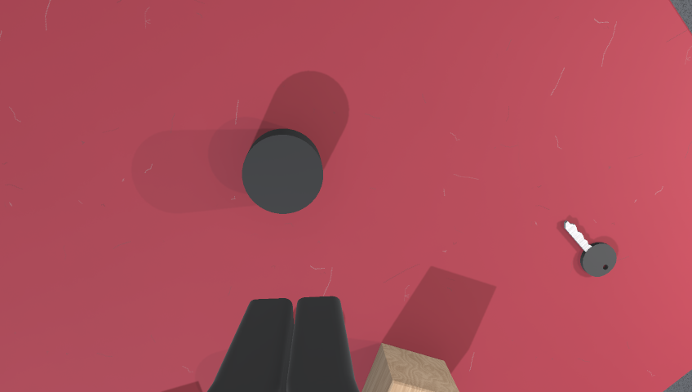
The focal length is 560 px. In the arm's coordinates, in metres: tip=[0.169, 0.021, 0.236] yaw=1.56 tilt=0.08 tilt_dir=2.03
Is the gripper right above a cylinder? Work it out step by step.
Cylinder: pixel (282, 171)
Spot straight below the gripper: (296, 153)
Error right in the picture ≈ -0.009 m
Error up in the picture ≈ -0.011 m
Picture right, in the arm's axes = (cos(yaw), sin(yaw)) = (cos(1.56), sin(1.56)) = (0.011, 1.000)
Picture up, in the arm's axes = (-sin(yaw), cos(yaw)) = (-1.000, 0.011)
Move = error right * picture right + error up * picture up = -0.009 * (0.011, 1.000) + (-0.011) * (-1.000, 0.011) = (0.011, -0.009) m
New position = tip + move = (0.169, 0.021) + (0.011, -0.009) = (0.180, 0.012) m
Length of the move = sqrt(0.011^2 + (-0.009)^2) = 0.014 m
Lined up (within 0.02 m)? 0.014 < 0.02, so yes
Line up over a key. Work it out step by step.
Key: pixel (593, 253)
Spot straight below the gripper: (296, 153)
Error right in the picture ≈ 0.211 m
Error up in the picture ≈ -0.089 m
Picture right, in the arm's axes = (cos(yaw), sin(yaw)) = (cos(1.56), sin(1.56)) = (0.011, 1.000)
Picture up, in the arm's axes = (-sin(yaw), cos(yaw)) = (-1.000, 0.011)
Move = error right * picture right + error up * picture up = 0.211 * (0.011, 1.000) + (-0.089) * (-1.000, 0.011) = (0.091, 0.210) m
New position = tip + move = (0.169, 0.021) + (0.091, 0.210) = (0.260, 0.231) m
Length of the move = sqrt(0.091^2 + 0.210^2) = 0.229 m
Lined up already (within 0.02 m)? 0.229 >= 0.02, so no
